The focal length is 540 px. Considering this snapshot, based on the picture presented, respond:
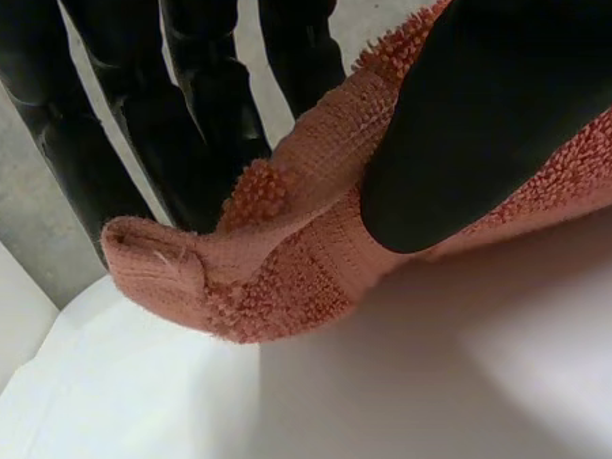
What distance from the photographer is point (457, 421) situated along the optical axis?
0.147 meters

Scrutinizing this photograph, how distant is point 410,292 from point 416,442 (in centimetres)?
7.8

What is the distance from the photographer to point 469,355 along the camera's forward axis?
168 mm

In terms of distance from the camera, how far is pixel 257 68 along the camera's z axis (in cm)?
59.3

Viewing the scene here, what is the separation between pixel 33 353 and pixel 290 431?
392 millimetres

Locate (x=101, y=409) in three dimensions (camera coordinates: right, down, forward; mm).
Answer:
(-111, 98, 278)

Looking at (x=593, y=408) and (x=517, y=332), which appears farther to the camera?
(x=517, y=332)

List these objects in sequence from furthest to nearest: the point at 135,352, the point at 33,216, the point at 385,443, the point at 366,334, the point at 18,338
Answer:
the point at 33,216, the point at 18,338, the point at 135,352, the point at 366,334, the point at 385,443

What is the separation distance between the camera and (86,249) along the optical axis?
60.2 cm

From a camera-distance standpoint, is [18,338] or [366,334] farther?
[18,338]

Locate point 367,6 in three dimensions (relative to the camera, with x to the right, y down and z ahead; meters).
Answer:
(0.066, -0.243, 0.603)

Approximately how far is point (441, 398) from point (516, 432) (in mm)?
27

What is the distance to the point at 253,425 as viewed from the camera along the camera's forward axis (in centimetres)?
19.4

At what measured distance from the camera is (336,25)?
0.602 m

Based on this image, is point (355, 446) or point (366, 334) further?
point (366, 334)

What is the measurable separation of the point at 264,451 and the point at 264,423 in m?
0.015

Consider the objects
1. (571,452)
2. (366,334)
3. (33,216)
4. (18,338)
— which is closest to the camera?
(571,452)

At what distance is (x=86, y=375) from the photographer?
339mm

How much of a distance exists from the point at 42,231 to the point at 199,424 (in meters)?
0.458

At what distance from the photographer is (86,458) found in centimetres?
23.8

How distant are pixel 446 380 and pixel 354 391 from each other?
1.31 inches

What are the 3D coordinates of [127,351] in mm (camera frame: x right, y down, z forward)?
(-116, 79, 334)

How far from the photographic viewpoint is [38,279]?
0.597m
